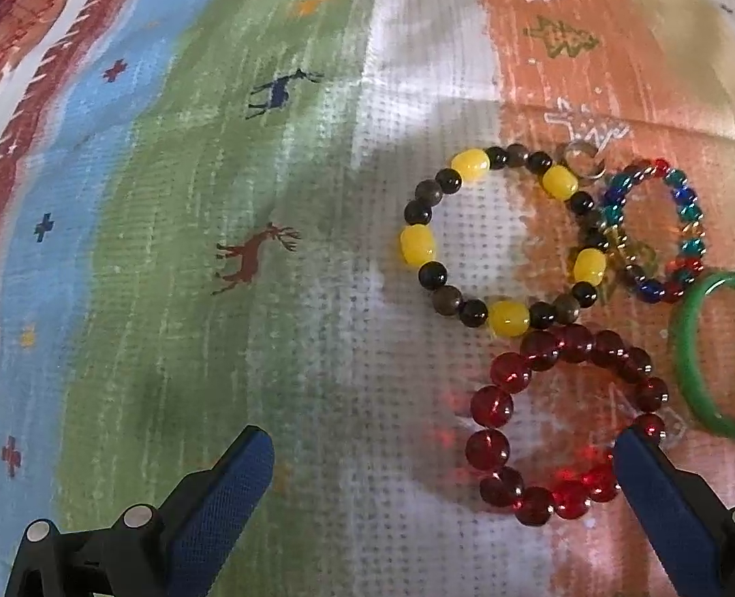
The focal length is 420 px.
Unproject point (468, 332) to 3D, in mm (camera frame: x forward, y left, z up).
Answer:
(136, -33, -11)

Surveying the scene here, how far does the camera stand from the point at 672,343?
0.422 ft

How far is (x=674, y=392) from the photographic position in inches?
4.85

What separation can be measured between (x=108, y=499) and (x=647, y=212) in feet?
0.816

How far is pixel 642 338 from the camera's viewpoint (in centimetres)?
13.1

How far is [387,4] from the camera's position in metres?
0.198

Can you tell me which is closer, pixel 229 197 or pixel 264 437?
pixel 264 437

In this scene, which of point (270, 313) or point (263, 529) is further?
point (270, 313)

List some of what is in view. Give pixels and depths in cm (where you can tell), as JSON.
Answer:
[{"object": "green bangle", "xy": [686, 356]}, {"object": "striped cloth", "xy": [165, 206], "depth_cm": 16.5}, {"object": "multicolour bead bracelet", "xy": [689, 213]}, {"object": "red bead bracelet", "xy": [498, 407]}, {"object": "yellow-and-black bracelet", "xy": [417, 244]}]

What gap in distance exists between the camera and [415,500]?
0.119 m

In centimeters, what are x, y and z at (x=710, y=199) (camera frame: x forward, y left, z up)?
(14.5, -15.9, 5.1)

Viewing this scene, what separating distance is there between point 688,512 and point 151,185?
0.219 m

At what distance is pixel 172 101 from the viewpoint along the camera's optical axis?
0.615 ft

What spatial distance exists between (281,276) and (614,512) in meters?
0.145

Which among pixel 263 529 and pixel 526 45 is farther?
pixel 526 45

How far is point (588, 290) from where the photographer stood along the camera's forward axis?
132mm

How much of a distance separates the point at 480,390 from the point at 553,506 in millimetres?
46

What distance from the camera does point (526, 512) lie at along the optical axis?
0.364 ft
